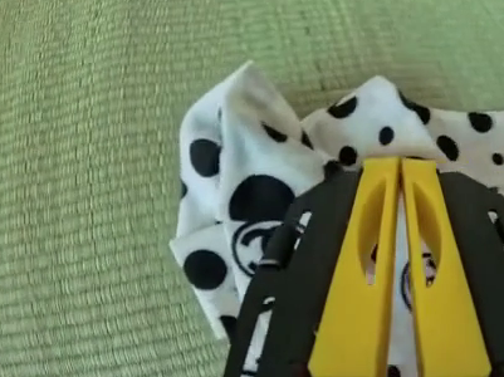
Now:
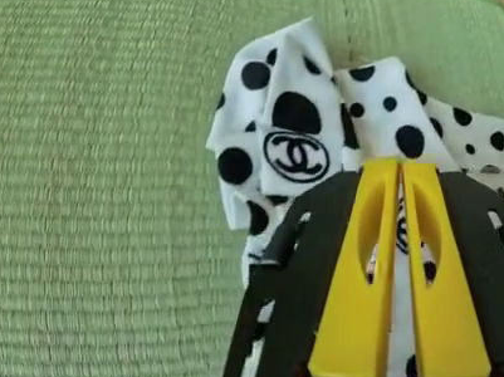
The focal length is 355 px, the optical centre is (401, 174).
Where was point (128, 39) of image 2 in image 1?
[67, 150]
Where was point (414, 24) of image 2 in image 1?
[396, 18]
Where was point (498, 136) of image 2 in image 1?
out of view
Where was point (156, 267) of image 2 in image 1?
out of view
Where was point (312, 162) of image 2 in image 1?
hidden
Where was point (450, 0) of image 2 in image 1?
out of view
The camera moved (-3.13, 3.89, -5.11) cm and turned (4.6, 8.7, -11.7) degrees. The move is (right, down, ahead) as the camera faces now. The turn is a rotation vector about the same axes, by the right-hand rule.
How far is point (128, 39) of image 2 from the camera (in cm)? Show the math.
Same point in image 1: (67, 150)
Lens distortion: too large to triangulate
Depth ≈ 16.3 cm
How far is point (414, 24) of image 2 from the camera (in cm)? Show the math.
Same point in image 1: (396, 18)
Lens distortion: too large to triangulate
Depth ≈ 30.3 cm
